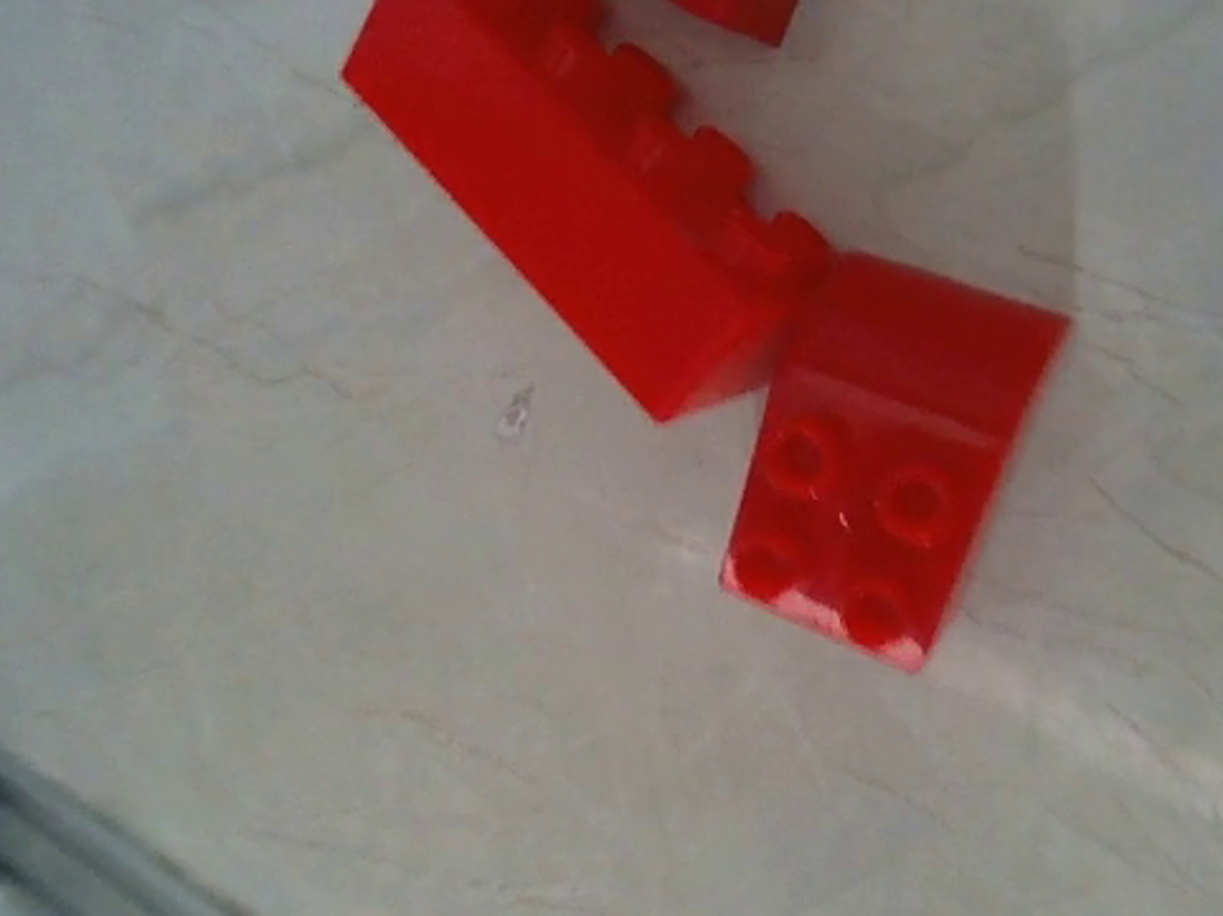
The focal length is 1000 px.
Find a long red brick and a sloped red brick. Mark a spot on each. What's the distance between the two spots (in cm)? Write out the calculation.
Long red brick: at (579, 186), depth ≈ 12.0 cm
Sloped red brick: at (884, 465), depth ≈ 12.5 cm
Offset across the image ≈ 5.0 cm
Depth offset = 12.5 − 12.0 = 0.5 cm
Straight-line distance = √(offset across the image² + depth offset²) = √(5.0² + 0.5²) = 5.0 cm
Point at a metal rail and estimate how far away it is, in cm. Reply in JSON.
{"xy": [59, 884], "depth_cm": 30.3}
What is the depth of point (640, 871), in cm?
19.6
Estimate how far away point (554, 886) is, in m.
0.21
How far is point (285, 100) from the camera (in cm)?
17.2
